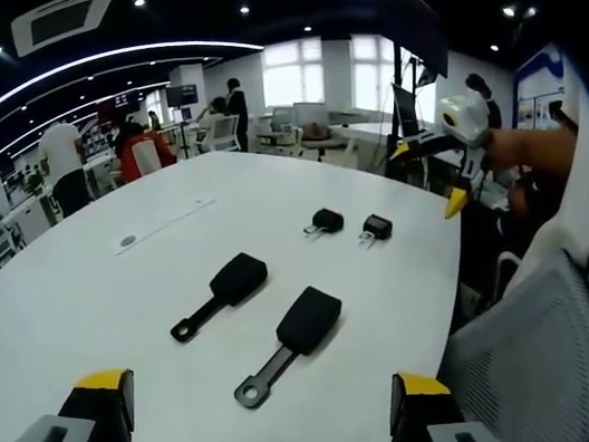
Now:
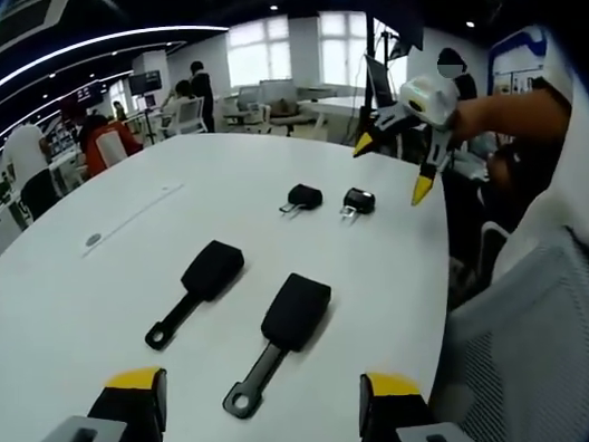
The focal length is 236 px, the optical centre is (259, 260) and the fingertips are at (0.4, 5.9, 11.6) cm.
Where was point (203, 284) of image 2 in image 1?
[228, 288]
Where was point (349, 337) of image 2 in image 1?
[357, 347]
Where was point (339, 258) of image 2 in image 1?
[355, 277]
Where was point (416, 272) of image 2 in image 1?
[424, 295]
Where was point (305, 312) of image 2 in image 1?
[317, 321]
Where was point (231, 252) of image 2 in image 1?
[256, 265]
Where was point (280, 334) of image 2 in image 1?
[293, 338]
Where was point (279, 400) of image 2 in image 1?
[287, 395]
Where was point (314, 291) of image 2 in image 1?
[326, 304]
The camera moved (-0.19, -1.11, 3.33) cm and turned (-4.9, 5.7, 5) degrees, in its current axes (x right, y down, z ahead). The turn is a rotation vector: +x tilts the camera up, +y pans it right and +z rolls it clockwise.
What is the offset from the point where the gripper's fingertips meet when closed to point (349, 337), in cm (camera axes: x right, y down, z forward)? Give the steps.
Match in image 1: (357, 347)
Lens distortion: too large to triangulate
Depth by eye ≈ 22.1 cm
Right of the camera ≈ 9.2 cm
Down from the camera ≈ 7.9 cm
From the fingertips = (right, down, depth) − fingertips = (9.2, 7.9, 22.1) − (0.4, 5.9, 11.6) = (8.8, 2.0, 10.5) cm
If I closed now, would that point be between the fingertips? no
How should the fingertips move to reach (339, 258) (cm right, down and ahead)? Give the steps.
Match in image 1: (355, 277)
Lens distortion: too large to triangulate
Depth by eye ≈ 30.3 cm
Right of the camera ≈ 10.7 cm
Down from the camera ≈ -0.3 cm
From the fingertips = (right, down, depth) − fingertips = (10.7, -0.3, 30.3) − (0.4, 5.9, 11.6) = (10.3, -6.2, 18.7) cm
If I closed now, would that point be between the fingertips? no
